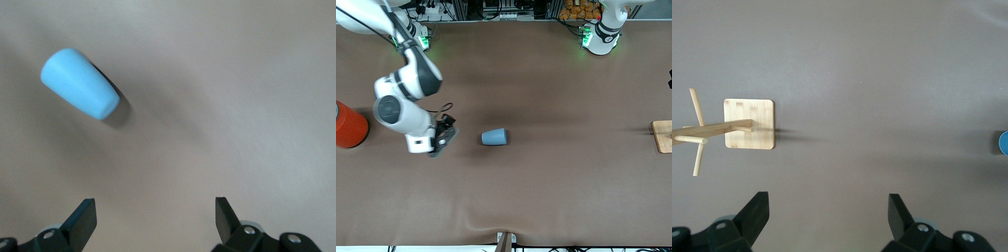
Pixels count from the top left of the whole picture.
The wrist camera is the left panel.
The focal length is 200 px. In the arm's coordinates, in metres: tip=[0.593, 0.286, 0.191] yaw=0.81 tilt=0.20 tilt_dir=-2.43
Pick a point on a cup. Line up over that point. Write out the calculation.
Cup: at (80, 90)
Going straight down, the gripper lands at: (183, 151)
Gap right in the image ≈ -0.143 m
Gap up in the image ≈ 0.103 m
Image right, in the arm's axes = (cos(yaw), sin(yaw)) = (cos(0.81), sin(0.81)) = (0.689, 0.724)
Image up, in the arm's axes = (-sin(yaw), cos(yaw)) = (-0.724, 0.689)
Move = gap right × image right + gap up × image up = -0.143 × (0.689, 0.724) + 0.103 × (-0.724, 0.689) = (-0.173, -0.033) m
New position = tip + move = (0.593, 0.286) + (-0.173, -0.033) = (0.420, 0.253) m
Distance to move = √((-0.173)² + (-0.033)²) = 0.176 m
Lined up before the move (within 0.02 m)? 0.176 ≥ 0.02, so no
